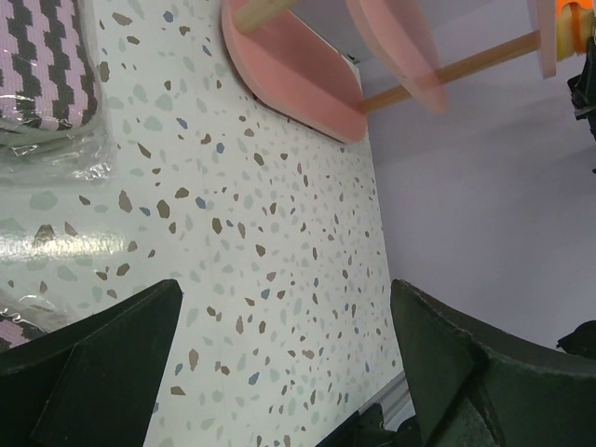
Give me the range from the camera to the spot at (x=511, y=44). I need it in millimeters.
594
Give me the range from the camera to the spot at (x=308, y=179). I need it in millimeters.
604
Give me the range from the camera to the spot at (x=340, y=202). I need it in millimeters.
683
Give me the range from the camera to the spot at (x=63, y=236). I need it in millimeters.
287
Give me the range from the camera to the spot at (x=54, y=160). I need it in millimeters.
288
Give me the range from the camera to the spot at (x=46, y=94). I need it in millimeters.
241
Find the distance between the spot at (x=120, y=212) and the camera. I need it in millimeters.
329
Give me the direct distance from the spot at (x=54, y=160) to the spot at (x=511, y=44). I need it in millimeters.
672
